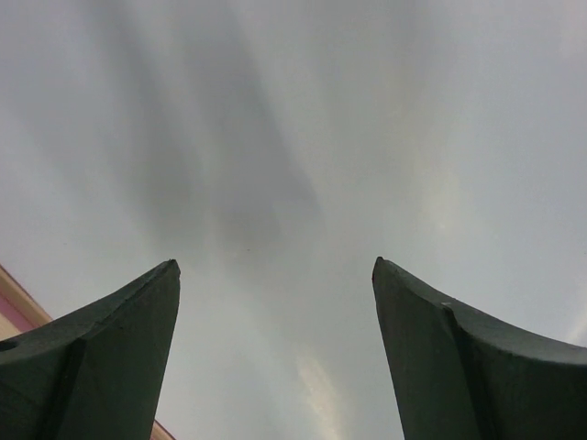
lens-to-surface at (x=462, y=270) distance: 21.3cm
measured distance the surface at (x=397, y=178) to the surface at (x=106, y=388): 14.9cm
the surface at (x=439, y=104) depth estimate: 17.7cm
the surface at (x=106, y=388) vs the surface at (x=397, y=178) closest: the surface at (x=106, y=388)
distance the surface at (x=329, y=131) to the surface at (x=439, y=104): 5.0cm
the surface at (x=329, y=131) z distance from camera: 17.8cm
lens-to-surface at (x=490, y=394) distance: 6.9cm
depth to the surface at (x=366, y=158): 18.4cm
